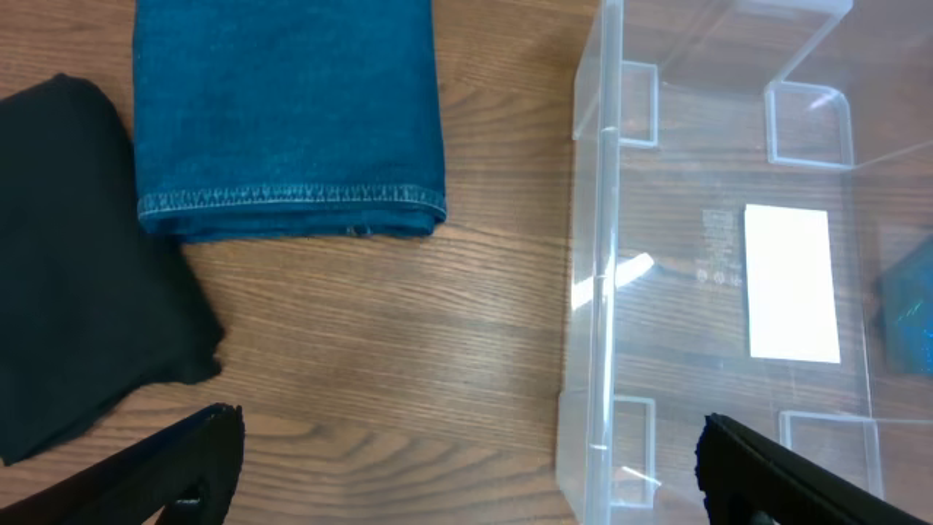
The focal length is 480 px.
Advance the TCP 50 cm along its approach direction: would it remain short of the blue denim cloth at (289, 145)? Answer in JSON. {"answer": false}
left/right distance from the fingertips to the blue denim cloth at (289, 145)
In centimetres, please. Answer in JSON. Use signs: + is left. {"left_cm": 12.0}
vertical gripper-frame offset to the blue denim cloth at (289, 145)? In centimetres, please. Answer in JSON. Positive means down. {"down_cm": -0.5}
